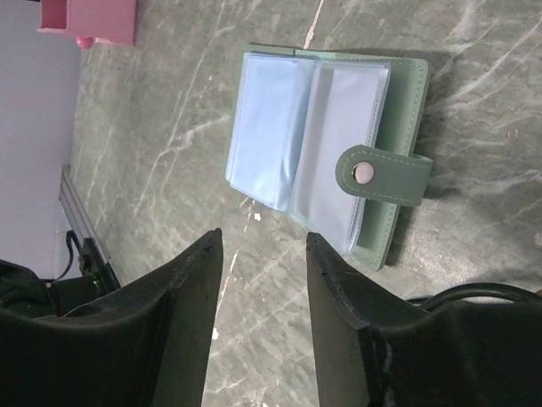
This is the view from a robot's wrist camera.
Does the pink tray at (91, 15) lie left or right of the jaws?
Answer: Left!
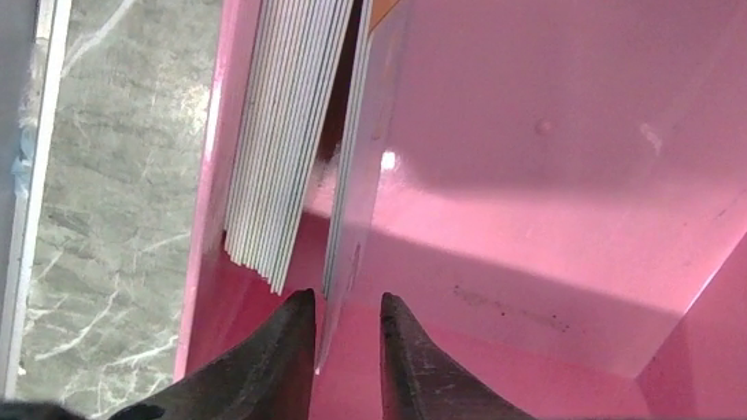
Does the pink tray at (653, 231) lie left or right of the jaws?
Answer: Right!
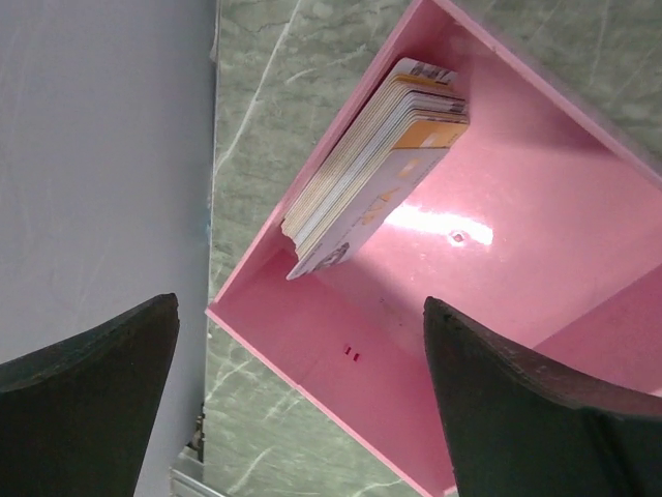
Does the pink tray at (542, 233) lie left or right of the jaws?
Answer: Right!
